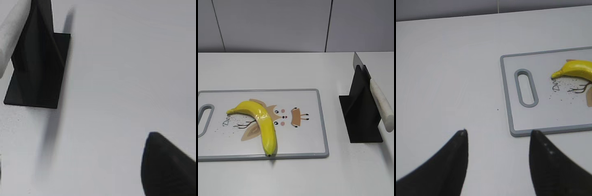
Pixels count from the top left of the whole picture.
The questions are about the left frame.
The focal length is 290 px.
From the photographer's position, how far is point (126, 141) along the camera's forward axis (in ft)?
1.264

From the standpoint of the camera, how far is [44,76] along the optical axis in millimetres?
432

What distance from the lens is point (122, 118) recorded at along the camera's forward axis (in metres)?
0.405

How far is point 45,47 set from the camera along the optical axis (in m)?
0.418

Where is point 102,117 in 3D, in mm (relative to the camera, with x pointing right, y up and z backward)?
(6, -26, -405)

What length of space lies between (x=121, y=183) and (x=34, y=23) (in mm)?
221

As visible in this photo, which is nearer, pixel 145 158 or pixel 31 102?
pixel 145 158

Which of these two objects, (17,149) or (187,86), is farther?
(187,86)

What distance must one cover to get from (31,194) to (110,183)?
9.5 cm

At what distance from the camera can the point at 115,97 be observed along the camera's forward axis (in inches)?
16.77

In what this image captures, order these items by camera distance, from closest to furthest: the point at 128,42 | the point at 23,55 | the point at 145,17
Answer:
the point at 23,55 → the point at 128,42 → the point at 145,17

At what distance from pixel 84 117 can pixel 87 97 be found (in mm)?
35

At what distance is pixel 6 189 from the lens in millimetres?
338

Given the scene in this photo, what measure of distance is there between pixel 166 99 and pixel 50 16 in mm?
213

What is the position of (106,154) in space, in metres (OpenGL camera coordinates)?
(0.011, -0.072, -0.372)

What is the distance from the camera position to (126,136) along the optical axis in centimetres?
38.9

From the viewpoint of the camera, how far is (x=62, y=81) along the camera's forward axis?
43.8 centimetres

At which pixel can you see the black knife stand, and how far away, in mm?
(40, 67), 403 mm
